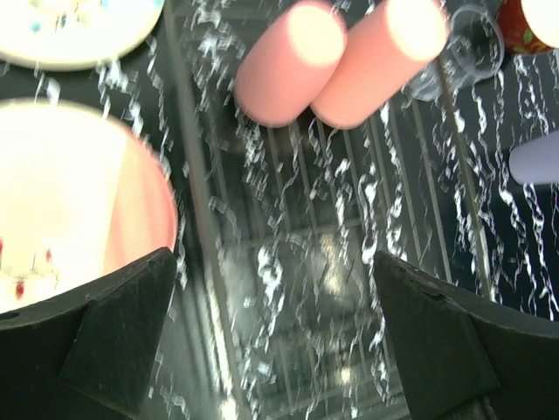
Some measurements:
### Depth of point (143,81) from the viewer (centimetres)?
Close to 33.7 centimetres.

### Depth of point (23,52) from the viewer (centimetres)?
Close to 29.5 centimetres.

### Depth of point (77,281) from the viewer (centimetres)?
Close to 29.5 centimetres.

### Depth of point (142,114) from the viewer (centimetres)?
Close to 33.4 centimetres.

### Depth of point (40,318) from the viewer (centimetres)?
Close to 7.1 centimetres.

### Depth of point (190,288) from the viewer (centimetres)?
Close to 33.5 centimetres.

